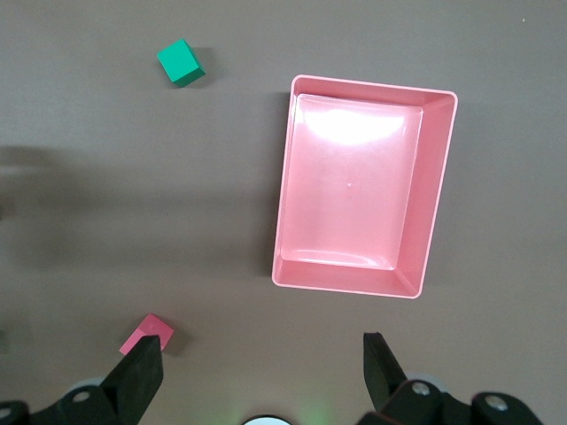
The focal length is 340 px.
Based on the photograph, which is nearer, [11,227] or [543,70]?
[543,70]

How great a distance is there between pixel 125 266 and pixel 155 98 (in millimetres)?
320

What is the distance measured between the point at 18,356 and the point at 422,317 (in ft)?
2.73

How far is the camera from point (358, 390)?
28.08 inches

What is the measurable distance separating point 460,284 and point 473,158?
0.24m

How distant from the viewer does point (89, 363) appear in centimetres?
70.8

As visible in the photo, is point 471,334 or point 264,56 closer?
point 264,56

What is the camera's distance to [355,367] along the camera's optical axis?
70.2 centimetres

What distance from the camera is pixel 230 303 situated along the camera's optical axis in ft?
2.21

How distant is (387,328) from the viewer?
68.2 cm

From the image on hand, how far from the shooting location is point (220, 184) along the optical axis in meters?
0.62

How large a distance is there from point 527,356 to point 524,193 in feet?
1.11

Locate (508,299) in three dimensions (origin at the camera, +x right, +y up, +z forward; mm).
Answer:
(435, -168, 665)

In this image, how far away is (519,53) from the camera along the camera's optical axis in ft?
1.87

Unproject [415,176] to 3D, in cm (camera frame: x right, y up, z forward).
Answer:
(22.9, 6.6, 60.7)

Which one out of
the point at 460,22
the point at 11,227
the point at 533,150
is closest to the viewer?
the point at 460,22

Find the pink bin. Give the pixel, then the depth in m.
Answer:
[438,177], 0.533 m

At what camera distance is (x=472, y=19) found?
560 millimetres
